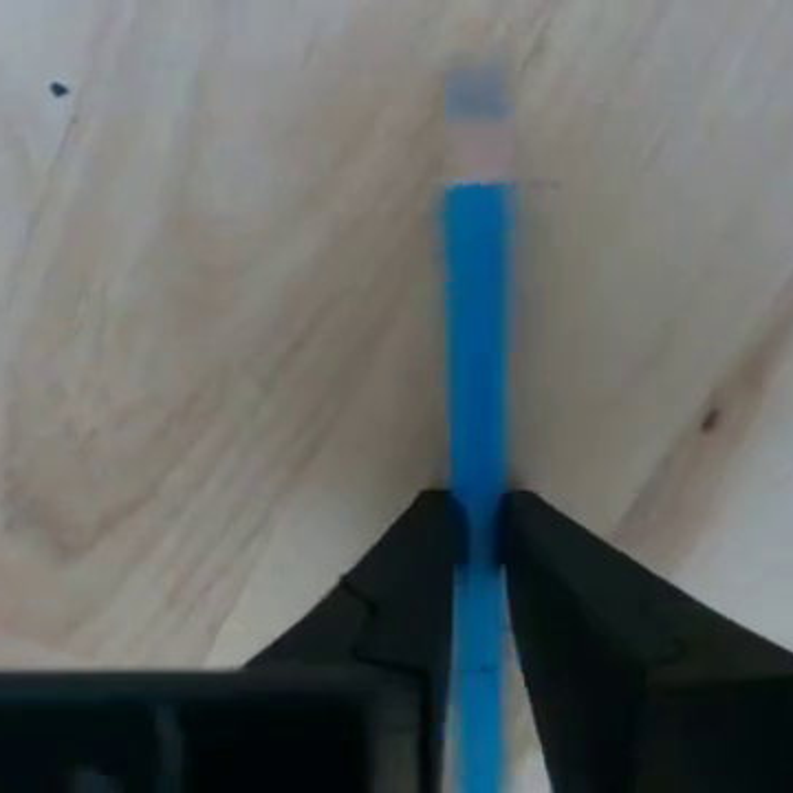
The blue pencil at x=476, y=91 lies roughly 6.2cm from the fingertips.
